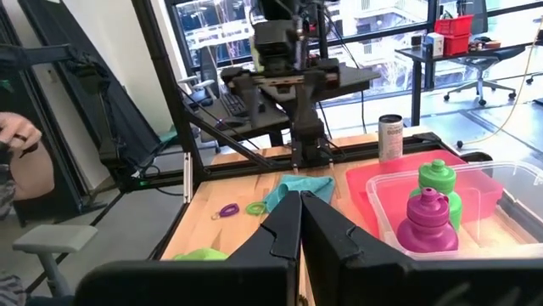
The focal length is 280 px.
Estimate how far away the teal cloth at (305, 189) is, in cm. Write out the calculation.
Real size ≈ 17.3 cm
Edges: (267, 195), (334, 185)
Size in pixels = √((334 − 267)² + (195 − 185)²) = 68 px
Depth = focal length × real size / size in pixels = 280 × 17.3 / 68 = 71.2 cm
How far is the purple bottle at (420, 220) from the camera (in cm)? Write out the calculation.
Real size ≈ 5.7 cm
Edges: (402, 222), (449, 218)
Size in pixels = √((449 − 402)² + (222 − 218)²) = 47 px
Depth = focal length × real size / size in pixels = 280 × 5.7 / 47 = 34.0 cm
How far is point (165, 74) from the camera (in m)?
0.734
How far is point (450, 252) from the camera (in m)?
0.315
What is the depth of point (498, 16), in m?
3.245
